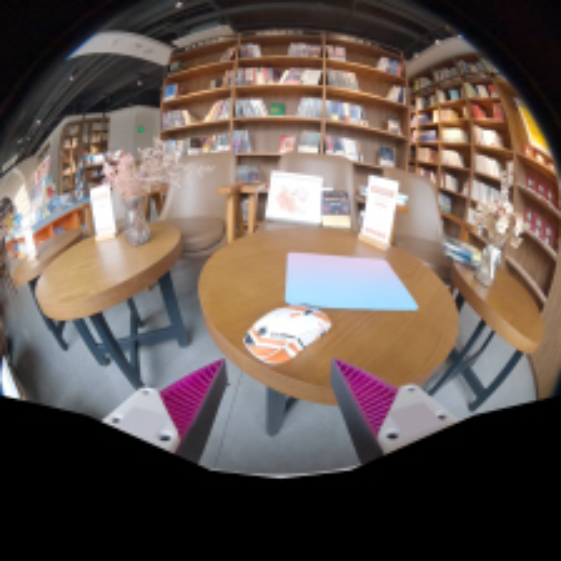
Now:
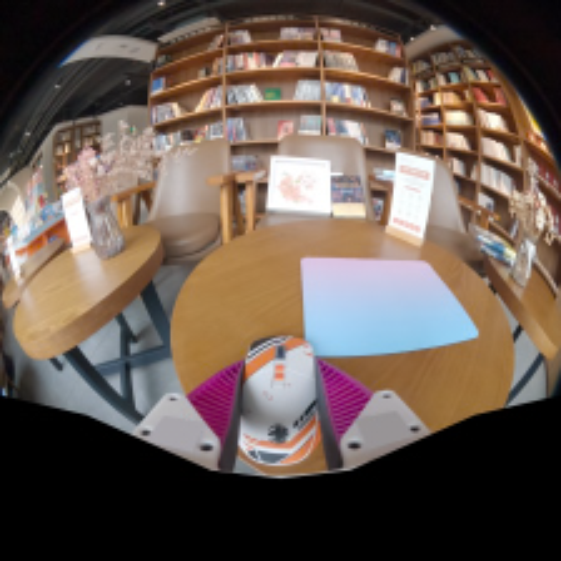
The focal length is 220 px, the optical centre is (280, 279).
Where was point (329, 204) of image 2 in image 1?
[319, 215]
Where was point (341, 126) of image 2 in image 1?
[339, 143]
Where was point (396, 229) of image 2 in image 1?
[367, 236]
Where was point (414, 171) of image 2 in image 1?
[382, 190]
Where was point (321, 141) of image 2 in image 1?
[316, 159]
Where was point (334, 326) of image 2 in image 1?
[304, 291]
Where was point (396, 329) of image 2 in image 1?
[347, 296]
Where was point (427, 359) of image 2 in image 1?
[367, 315]
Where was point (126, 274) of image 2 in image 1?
[157, 257]
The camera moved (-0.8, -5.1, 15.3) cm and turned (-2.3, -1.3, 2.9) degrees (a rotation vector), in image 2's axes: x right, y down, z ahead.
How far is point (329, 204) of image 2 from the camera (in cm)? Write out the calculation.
In image 1: (319, 215)
Lens distortion: small
Without the rotation = (319, 215) rotated by (2.3, 1.3, -2.9) degrees = (321, 203)
Parallax in x = 321 − 329 = -8 px, too small to triangulate
Depth ≈ 92.9 cm
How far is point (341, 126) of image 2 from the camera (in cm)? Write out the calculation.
In image 1: (339, 143)
Lens distortion: too large to triangulate
Depth ≈ 147.2 cm
